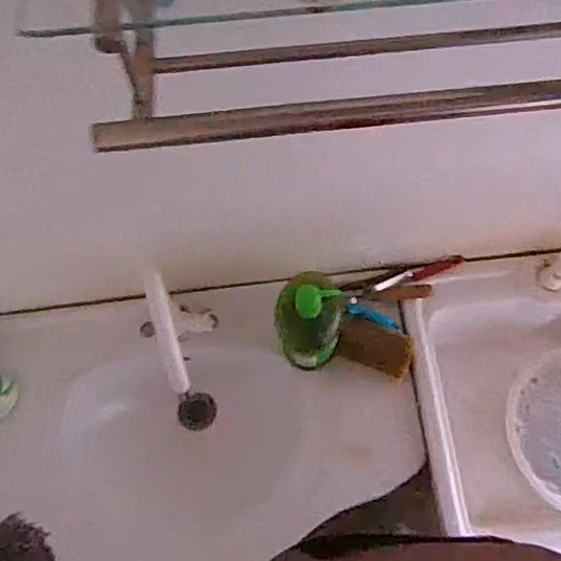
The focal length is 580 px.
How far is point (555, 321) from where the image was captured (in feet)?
3.313

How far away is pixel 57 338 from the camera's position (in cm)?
98.3

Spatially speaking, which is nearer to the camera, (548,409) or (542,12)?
(542,12)

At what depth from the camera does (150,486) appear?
3.230 ft

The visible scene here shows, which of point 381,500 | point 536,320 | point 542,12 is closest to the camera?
point 542,12

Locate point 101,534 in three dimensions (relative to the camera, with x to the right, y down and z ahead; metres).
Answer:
(-0.275, 0.385, 0.955)

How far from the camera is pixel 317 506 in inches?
37.00

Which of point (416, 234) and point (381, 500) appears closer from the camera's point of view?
point (381, 500)

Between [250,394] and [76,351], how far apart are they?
296 mm

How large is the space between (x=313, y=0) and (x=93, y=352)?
823 mm

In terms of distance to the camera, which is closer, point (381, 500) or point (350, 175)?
point (381, 500)

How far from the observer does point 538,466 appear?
1.031 m

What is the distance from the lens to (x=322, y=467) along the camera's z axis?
37.72 inches

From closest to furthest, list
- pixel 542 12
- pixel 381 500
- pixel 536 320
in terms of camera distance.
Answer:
pixel 542 12 → pixel 381 500 → pixel 536 320

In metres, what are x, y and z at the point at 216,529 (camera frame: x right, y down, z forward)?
(-0.099, 0.382, 0.964)

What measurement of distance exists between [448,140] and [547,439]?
1.797ft

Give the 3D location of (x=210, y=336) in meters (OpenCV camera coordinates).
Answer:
(-0.118, 0.091, 1.015)

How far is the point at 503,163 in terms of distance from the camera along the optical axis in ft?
3.054

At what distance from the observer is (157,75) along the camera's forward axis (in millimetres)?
371

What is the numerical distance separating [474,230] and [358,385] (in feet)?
1.073

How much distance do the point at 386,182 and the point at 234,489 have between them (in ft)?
1.860

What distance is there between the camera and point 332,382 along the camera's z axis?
98.5cm

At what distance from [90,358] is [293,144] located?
49.5 cm
